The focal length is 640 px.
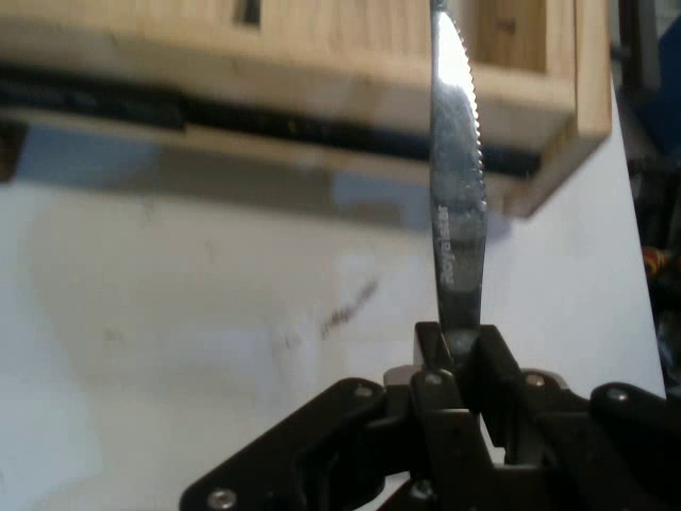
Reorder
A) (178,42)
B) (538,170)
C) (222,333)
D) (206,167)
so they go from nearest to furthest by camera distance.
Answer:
(178,42) < (538,170) < (222,333) < (206,167)

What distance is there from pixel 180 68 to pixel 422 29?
17.9cm

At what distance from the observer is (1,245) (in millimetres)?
366

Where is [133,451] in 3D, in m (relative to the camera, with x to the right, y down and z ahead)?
(-0.108, 0.103, 0.337)

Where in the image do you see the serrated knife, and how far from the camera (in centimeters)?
(459, 191), 17.8 centimeters

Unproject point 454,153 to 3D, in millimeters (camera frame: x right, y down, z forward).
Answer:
(31, -28, 179)

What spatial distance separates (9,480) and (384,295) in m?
0.220

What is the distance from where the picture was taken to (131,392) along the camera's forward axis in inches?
13.68

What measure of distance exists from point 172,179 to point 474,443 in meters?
0.318

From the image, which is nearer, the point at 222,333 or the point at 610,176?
the point at 222,333

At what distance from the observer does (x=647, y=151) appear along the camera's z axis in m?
1.100

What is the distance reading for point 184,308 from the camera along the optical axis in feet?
1.202

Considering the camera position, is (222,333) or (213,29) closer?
(213,29)

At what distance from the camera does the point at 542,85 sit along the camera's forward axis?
290 mm

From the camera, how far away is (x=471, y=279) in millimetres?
177

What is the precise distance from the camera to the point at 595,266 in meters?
0.407

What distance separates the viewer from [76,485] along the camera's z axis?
1.078 feet

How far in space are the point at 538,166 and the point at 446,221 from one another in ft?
0.564
